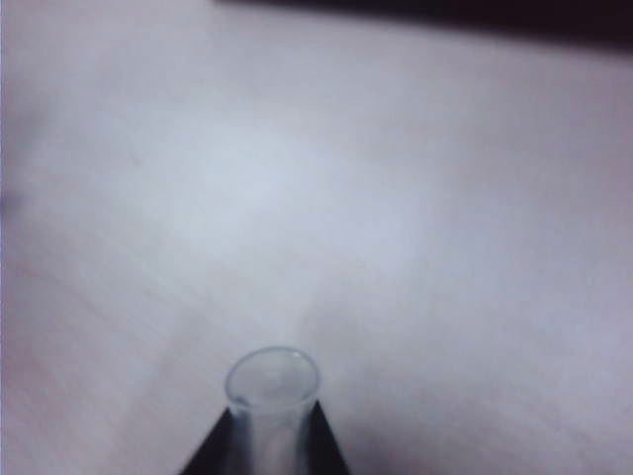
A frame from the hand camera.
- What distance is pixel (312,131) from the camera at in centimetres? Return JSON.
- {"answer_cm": 15.7}
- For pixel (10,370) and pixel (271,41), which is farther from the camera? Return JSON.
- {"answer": "pixel (271,41)"}
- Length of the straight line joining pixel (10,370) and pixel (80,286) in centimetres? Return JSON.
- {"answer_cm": 3.6}
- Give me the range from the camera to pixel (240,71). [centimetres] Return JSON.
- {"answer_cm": 18.1}
